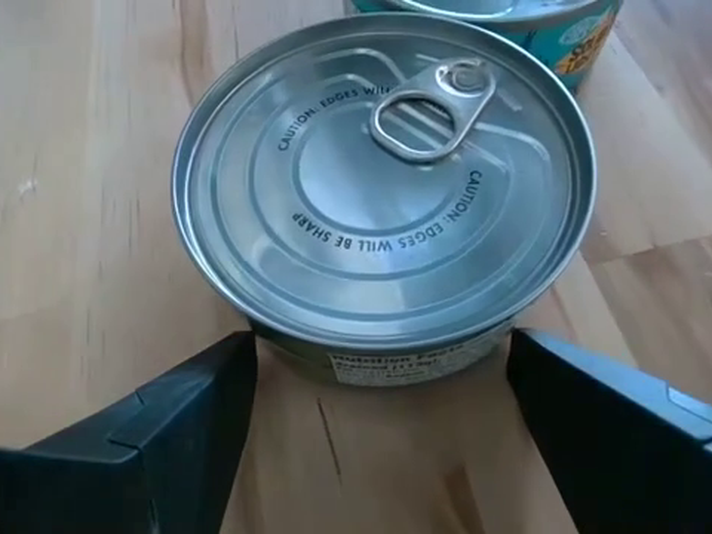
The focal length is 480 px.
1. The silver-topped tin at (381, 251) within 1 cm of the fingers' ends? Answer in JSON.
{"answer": false}
